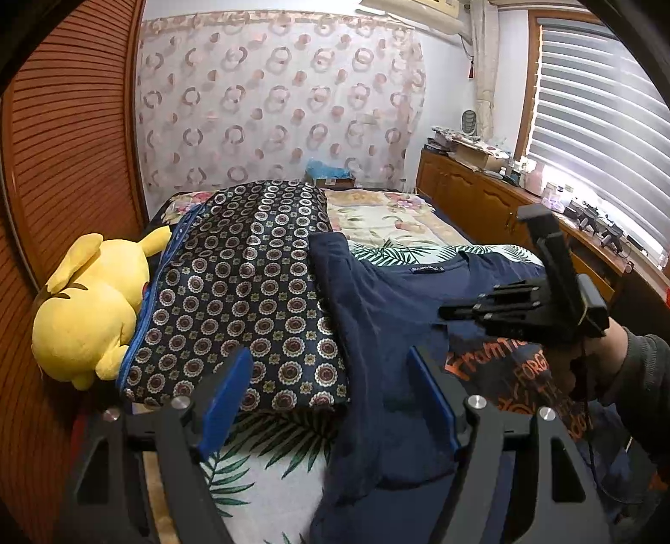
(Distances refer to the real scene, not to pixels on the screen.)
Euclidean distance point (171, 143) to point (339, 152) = 132cm
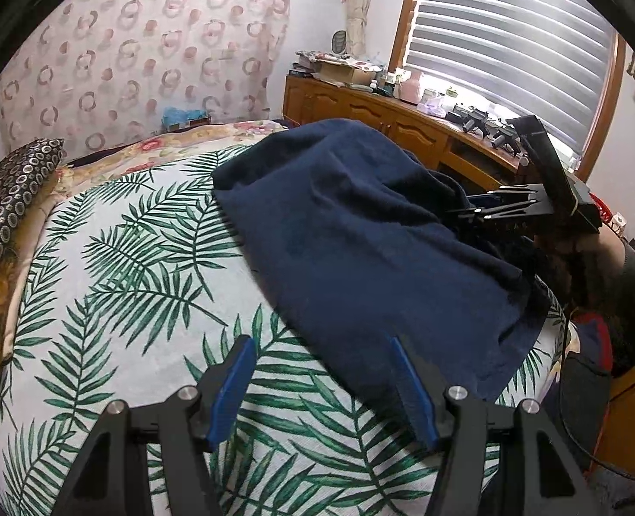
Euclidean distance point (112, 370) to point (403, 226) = 25cm
